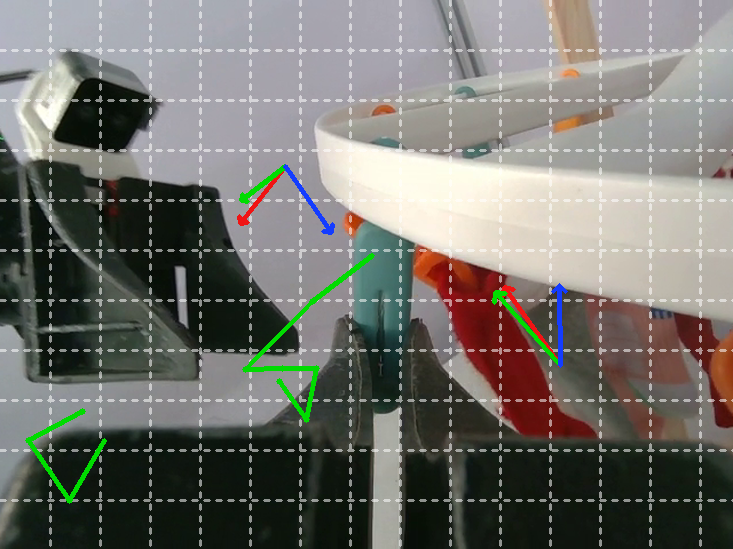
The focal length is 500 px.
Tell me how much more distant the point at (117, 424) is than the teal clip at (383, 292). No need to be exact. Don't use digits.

five hundred ninety millimetres

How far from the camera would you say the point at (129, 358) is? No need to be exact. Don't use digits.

two hundred seventeen millimetres

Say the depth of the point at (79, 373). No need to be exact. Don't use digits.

two hundred twenty millimetres

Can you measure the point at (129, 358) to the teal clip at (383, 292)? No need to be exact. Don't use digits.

one hundred forty-six millimetres

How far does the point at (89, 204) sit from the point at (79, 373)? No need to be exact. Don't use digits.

seventy-seven millimetres

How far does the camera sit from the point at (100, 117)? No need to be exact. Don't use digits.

two hundred sixty-seven millimetres

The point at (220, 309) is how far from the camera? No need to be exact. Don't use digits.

two hundred eighty-two millimetres

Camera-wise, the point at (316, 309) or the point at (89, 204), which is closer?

the point at (89, 204)

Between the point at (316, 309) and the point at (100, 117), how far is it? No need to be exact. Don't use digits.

five hundred thirty-three millimetres

